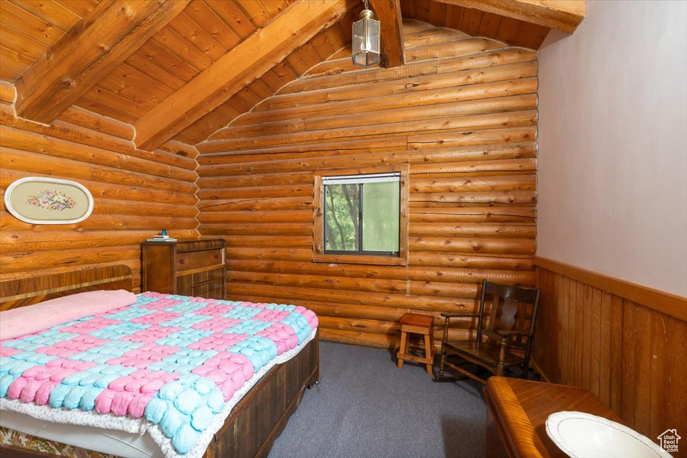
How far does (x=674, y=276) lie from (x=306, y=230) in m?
3.82

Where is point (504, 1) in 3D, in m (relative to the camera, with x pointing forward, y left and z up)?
(2.64, -1.50, 2.12)

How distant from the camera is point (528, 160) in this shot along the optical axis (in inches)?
140

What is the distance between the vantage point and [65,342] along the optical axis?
2076 mm

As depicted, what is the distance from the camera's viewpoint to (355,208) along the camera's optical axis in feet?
14.6

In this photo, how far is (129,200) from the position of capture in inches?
153

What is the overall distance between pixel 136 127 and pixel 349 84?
10.1ft

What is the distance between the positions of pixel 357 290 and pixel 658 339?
3.11 meters

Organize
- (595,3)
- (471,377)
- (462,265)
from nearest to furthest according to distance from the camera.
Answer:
(595,3) → (471,377) → (462,265)

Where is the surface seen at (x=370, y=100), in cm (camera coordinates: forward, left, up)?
(420, -40, 191)

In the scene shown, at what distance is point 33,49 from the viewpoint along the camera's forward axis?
2.62 meters

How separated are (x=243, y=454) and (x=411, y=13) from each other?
5112 millimetres

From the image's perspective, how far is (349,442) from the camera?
7.72ft

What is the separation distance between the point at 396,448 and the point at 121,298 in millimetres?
3066

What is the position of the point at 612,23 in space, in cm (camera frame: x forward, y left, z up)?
(214, -203, 155)

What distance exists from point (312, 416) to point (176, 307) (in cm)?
178

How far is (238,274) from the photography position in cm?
490

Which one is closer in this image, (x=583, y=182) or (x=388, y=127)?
(x=583, y=182)

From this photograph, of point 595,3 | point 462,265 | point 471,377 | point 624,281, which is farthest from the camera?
point 462,265

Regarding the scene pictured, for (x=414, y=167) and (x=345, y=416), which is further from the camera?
(x=414, y=167)

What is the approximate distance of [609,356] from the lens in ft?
6.87

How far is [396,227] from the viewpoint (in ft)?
13.9

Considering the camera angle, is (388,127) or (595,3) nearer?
(595,3)
